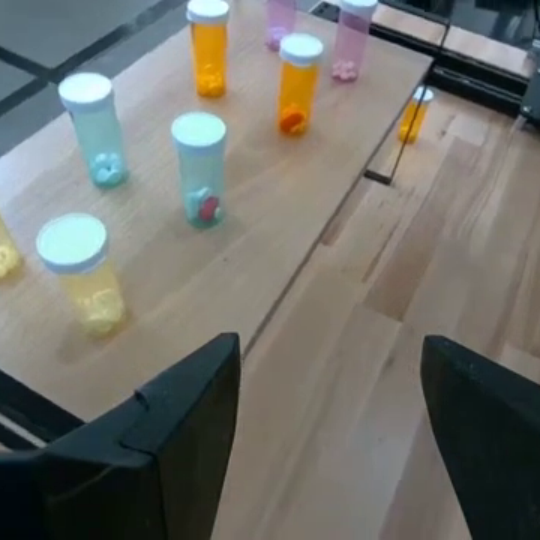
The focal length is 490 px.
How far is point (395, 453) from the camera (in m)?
0.364
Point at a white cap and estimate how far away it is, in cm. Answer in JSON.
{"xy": [71, 240], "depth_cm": 19.1}
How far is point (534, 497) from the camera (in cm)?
6.7
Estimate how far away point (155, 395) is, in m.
0.074
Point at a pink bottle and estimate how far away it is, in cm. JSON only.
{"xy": [350, 59], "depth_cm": 37.5}
